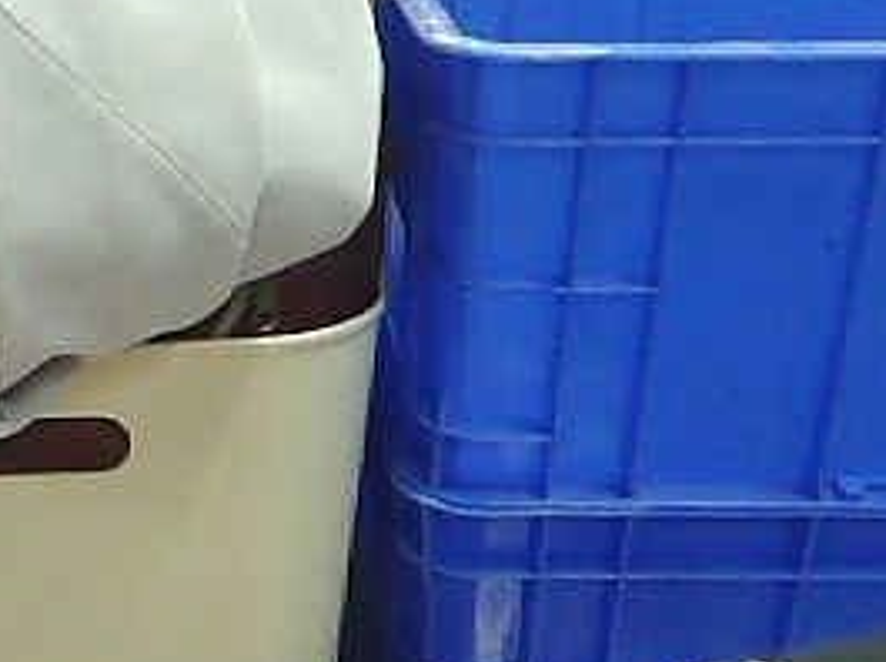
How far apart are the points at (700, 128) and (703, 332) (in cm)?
7.0
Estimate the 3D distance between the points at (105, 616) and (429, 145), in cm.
19.7
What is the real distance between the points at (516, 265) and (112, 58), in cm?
17.4
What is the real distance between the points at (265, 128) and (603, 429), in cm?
18.2
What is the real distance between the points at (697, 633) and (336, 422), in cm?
16.2
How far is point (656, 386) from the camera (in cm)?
56.0
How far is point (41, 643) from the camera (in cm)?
58.3
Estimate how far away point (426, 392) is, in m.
0.588
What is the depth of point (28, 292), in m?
0.430
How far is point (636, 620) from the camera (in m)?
0.602
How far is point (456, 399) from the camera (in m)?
0.569
